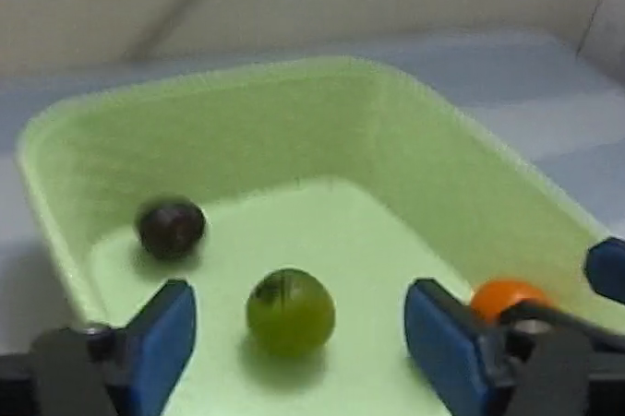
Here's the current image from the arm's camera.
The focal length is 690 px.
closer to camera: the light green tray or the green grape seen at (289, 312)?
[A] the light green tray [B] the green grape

B

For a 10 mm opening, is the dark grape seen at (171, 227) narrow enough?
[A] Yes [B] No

B

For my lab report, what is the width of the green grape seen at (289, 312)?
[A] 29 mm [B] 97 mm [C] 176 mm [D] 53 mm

A

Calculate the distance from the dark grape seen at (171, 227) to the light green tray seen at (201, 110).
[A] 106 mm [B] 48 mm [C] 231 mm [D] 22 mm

B

